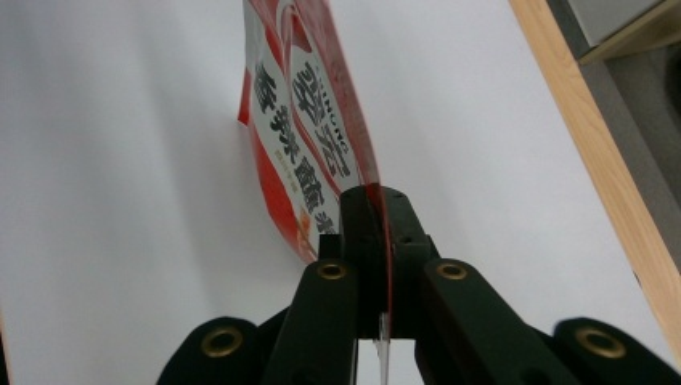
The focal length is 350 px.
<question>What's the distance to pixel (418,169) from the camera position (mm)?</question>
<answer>310</answer>
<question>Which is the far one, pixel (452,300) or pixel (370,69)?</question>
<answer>pixel (370,69)</answer>
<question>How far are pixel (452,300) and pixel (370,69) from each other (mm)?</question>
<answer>295</answer>
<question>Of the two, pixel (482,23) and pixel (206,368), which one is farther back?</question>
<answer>pixel (482,23)</answer>
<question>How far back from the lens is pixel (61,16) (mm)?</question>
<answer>262</answer>
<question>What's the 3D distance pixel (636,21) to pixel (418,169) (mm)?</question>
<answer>1334</answer>
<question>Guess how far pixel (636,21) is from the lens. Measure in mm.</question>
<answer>1134</answer>
